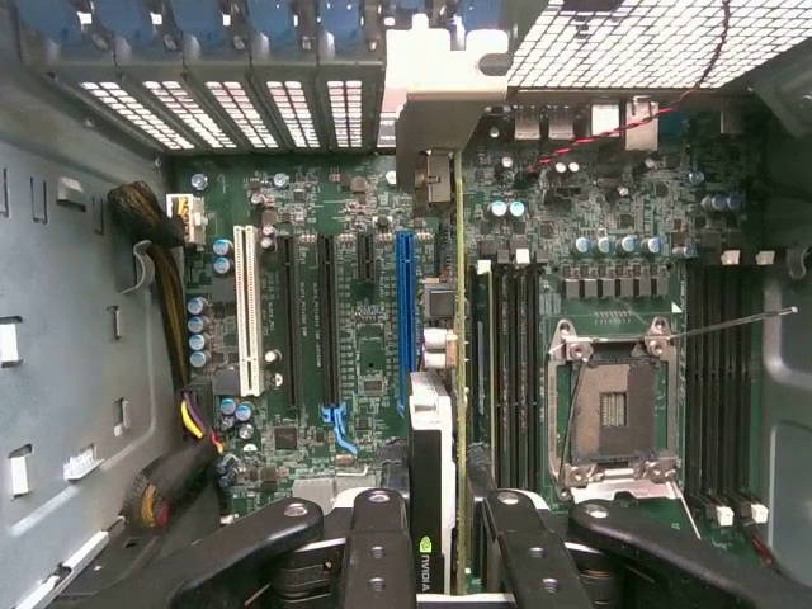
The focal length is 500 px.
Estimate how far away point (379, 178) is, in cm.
26.4
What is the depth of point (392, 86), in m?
0.173
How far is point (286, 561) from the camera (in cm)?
9.3
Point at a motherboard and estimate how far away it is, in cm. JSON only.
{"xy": [320, 282], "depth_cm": 25.9}
